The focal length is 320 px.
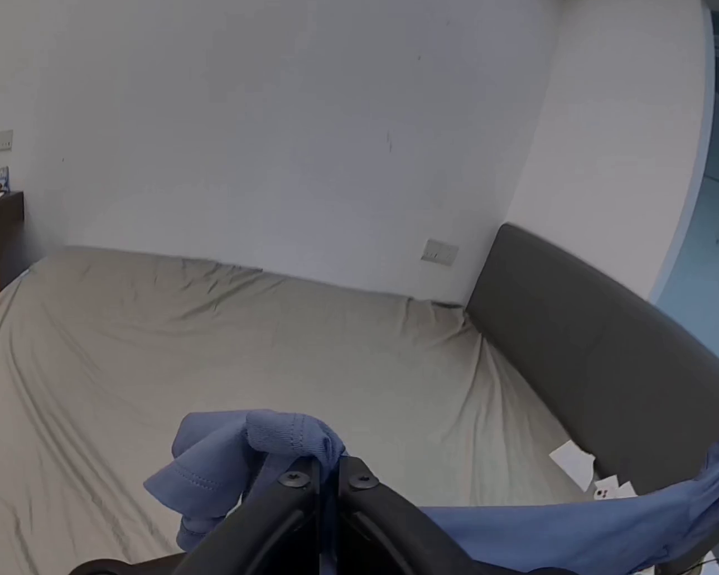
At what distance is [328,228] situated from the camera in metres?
1.30

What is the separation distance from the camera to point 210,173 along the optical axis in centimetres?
109.5

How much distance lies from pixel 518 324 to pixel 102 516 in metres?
1.41

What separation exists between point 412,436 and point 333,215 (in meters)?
0.91

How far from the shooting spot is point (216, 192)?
1131mm

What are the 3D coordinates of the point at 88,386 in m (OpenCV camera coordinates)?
(-0.594, 0.205, 0.503)

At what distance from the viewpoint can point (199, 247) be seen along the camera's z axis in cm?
120.5

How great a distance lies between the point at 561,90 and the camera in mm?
1121

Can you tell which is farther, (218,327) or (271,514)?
(218,327)

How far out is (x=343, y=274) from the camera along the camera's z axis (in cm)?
140.9

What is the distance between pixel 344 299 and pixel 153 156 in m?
0.97

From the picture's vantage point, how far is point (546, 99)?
1220mm

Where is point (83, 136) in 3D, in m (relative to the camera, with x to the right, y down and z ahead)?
(-1.089, -0.656, 0.866)

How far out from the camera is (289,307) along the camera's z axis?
1103mm

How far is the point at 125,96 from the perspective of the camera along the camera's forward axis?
863 mm

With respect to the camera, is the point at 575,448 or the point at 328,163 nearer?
the point at 575,448

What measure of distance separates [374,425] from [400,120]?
1.11 meters

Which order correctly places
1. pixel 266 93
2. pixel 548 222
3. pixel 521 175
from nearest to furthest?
pixel 266 93 → pixel 548 222 → pixel 521 175

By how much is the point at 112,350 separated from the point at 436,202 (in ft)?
4.32

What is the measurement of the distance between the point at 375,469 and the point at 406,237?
1025 millimetres

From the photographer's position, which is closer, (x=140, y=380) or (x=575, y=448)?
(x=140, y=380)

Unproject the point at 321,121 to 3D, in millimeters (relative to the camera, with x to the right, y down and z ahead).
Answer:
(-136, -641, 1114)

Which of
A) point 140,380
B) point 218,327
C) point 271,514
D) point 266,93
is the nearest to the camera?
point 271,514
